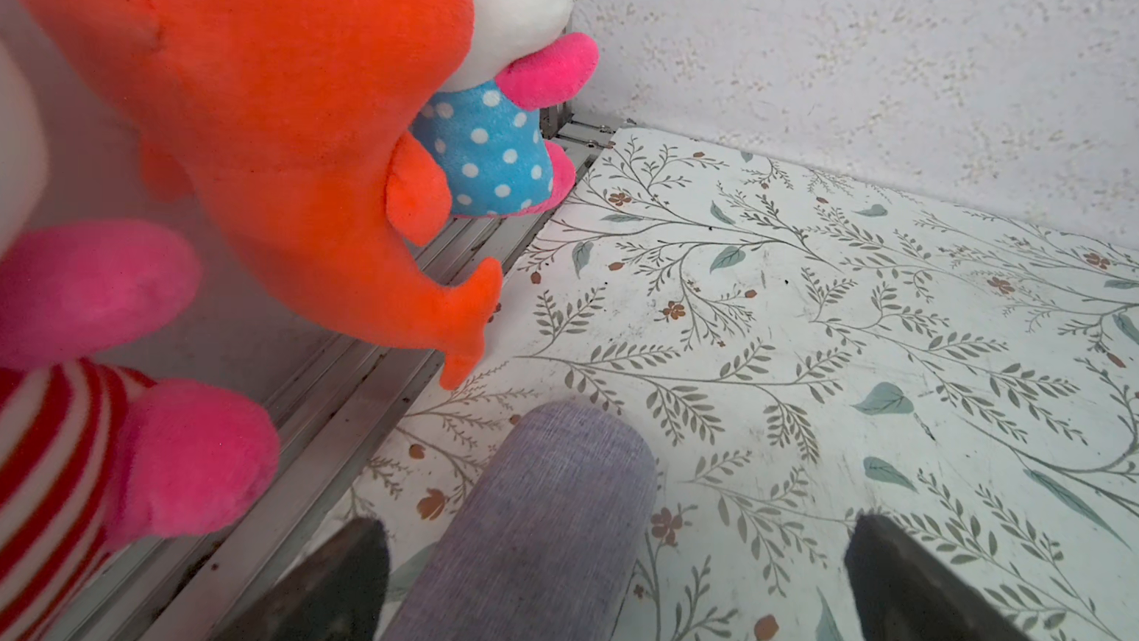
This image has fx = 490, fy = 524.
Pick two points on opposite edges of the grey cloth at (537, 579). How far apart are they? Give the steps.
Real span ≈ 6.1 cm
Edges: (439, 544), (618, 609)
Apparent span = √((618 − 439)² + (609 − 544)²) = 190 px
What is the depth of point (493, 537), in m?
0.16
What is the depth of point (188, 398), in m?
0.14
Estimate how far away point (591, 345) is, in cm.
26.9
